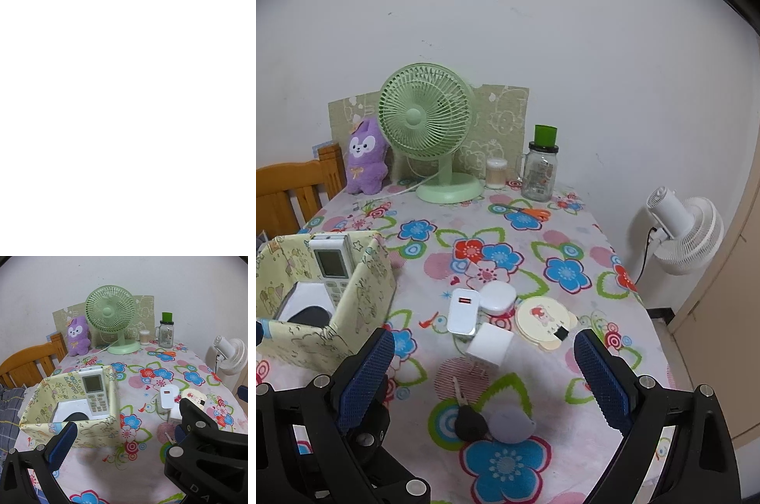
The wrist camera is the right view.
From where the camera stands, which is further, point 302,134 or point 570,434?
point 302,134

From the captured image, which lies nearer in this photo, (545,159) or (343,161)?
(545,159)

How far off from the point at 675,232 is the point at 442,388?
0.75 metres

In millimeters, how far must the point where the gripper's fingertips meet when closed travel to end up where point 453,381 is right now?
140

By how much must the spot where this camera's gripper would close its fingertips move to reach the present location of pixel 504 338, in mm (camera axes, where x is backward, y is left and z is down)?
(-122, -9, 50)

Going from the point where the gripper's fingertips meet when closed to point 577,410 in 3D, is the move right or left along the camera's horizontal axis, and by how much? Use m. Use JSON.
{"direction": "right", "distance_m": 0.091}

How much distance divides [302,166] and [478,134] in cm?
59.3

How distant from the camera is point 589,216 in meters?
0.56

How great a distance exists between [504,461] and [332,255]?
10.40 inches

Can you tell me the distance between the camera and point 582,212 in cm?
57.0

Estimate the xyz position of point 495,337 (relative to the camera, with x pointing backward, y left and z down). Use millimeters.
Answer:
(-246, 12, 93)

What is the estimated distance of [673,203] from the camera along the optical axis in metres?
0.57

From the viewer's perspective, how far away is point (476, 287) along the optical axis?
1.102 ft

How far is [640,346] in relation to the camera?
27.5 centimetres

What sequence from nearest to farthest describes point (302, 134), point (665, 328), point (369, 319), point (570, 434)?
point (570, 434), point (369, 319), point (302, 134), point (665, 328)

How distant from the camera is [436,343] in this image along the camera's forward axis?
0.838ft

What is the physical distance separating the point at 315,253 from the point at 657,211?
788 millimetres

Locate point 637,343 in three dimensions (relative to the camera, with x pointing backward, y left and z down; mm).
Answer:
(-279, -183, 123)

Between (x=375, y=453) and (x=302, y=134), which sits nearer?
(x=375, y=453)

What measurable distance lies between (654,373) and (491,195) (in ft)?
1.69

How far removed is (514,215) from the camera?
0.52 metres

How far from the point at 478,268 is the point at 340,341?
238mm

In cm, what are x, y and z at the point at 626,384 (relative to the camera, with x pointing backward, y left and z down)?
(-6.7, -4.3, 4.5)

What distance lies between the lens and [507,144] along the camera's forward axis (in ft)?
2.08

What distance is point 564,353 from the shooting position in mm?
264

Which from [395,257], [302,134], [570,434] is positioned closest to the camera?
[570,434]

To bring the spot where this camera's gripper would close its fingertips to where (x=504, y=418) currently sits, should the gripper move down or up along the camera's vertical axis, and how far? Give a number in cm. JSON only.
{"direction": "down", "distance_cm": 11.6}
